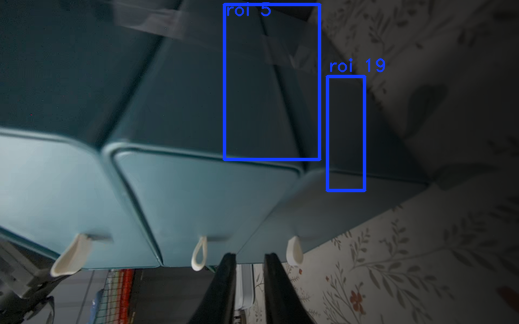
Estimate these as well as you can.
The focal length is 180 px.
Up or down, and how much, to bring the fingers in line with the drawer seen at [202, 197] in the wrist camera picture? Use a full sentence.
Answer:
Seen from the wrist camera, the drawer seen at [202, 197] sits off the gripper axis vertically, at 0.035 meters up.
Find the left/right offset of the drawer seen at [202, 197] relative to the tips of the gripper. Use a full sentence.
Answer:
Relative to the jaws, the side-to-side position of the drawer seen at [202, 197] is 0.024 meters to the left.
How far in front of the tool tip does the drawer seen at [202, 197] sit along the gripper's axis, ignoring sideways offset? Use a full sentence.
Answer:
Along the gripper's pointing direction, the drawer seen at [202, 197] lies ahead of the fingertips by 0.006 meters.
